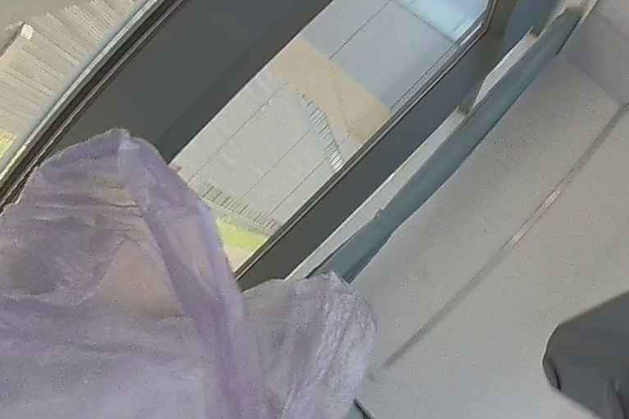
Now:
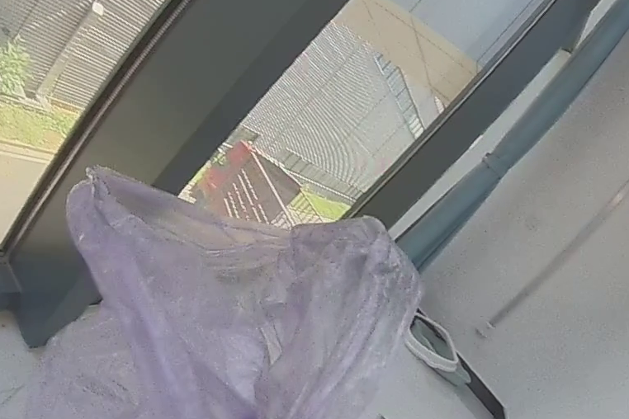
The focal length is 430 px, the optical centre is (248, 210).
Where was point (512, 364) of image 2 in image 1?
[402, 404]
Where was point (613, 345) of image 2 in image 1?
[496, 387]
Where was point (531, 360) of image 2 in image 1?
[420, 400]
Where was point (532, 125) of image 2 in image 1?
[422, 185]
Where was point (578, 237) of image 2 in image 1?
[465, 287]
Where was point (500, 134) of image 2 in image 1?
[393, 191]
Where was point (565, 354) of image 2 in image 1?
[451, 395]
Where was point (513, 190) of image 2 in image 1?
[405, 242]
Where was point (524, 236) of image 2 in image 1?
[415, 285]
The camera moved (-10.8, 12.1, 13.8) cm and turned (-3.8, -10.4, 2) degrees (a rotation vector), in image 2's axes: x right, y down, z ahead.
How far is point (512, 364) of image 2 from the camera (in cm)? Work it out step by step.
Same point in image 1: (402, 404)
Lens distortion: too large to triangulate
Depth ≈ 232.7 cm
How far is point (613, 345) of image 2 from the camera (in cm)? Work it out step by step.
Same point in image 1: (496, 387)
Lens distortion: too large to triangulate
Depth ≈ 188.2 cm
